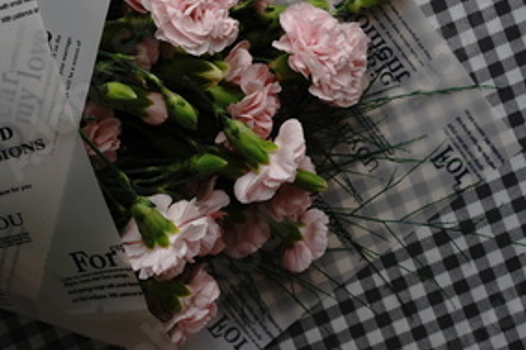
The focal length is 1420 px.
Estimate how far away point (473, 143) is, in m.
0.721
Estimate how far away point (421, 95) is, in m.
0.715
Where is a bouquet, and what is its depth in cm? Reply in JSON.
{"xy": [221, 76], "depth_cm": 63.4}
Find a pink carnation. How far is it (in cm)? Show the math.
Location: (325, 52)
Edge pixels: (291, 6), (358, 99)
Apparent span = sqrt((358 - 291)**2 + (99 - 6)**2) = 115 px
Actual span ~ 5.2 cm
Depth = focal length * actual span / apparent span = 1420 * 5.2 / 115 = 64.2 cm
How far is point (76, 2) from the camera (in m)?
0.617
